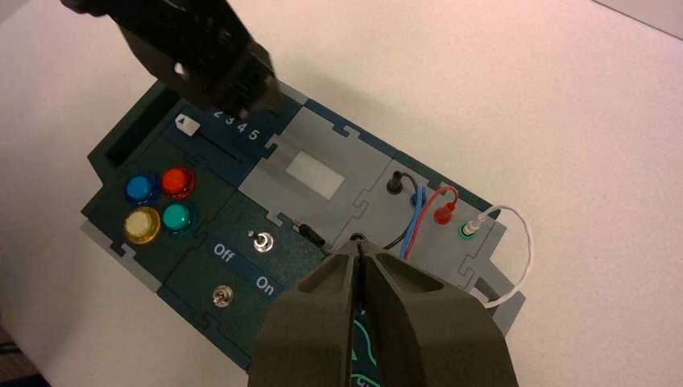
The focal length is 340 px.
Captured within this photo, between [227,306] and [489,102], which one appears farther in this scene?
[489,102]

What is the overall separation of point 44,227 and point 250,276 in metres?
0.308

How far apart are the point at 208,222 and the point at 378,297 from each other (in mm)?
229

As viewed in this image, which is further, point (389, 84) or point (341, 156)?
point (389, 84)

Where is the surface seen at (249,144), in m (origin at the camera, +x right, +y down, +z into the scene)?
(-0.083, -0.043, 0.314)

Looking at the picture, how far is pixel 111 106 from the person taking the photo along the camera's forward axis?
0.448m

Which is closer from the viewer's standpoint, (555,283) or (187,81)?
(187,81)

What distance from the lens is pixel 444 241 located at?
0.904 feet

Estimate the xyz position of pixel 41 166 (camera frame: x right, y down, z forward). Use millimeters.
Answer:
(-378, -32, 430)

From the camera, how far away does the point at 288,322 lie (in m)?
0.074

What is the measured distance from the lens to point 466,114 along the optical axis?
0.403 m

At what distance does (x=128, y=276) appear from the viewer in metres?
0.378

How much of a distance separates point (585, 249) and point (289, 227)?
0.300 metres

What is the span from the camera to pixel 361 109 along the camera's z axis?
41.5 centimetres

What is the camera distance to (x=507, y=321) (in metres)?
0.254

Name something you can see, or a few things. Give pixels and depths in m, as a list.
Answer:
- green dial [363, 347]: 0.238 m

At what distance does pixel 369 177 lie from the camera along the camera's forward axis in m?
0.297

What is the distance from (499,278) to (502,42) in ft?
1.031
